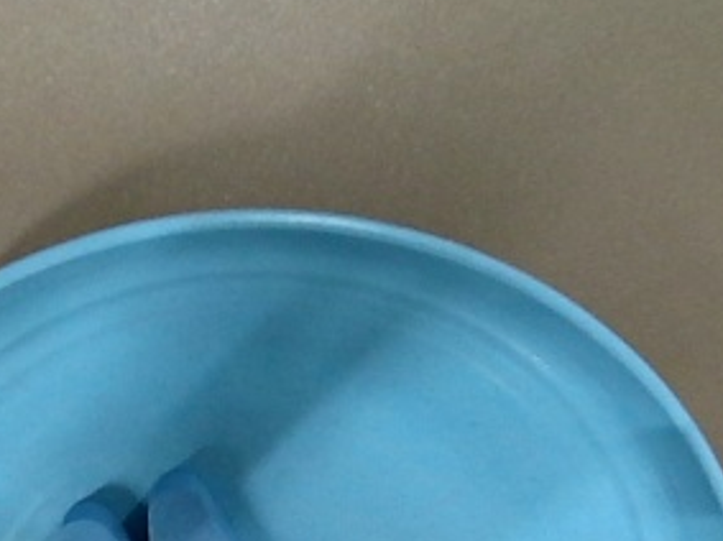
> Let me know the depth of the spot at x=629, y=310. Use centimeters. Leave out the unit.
20.2
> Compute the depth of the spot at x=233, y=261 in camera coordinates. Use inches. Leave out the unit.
7.0
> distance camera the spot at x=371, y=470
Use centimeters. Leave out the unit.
19.7
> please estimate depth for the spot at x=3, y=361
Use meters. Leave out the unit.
0.178
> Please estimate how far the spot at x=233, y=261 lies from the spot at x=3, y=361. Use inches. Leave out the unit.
1.8
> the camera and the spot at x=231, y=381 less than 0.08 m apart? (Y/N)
N
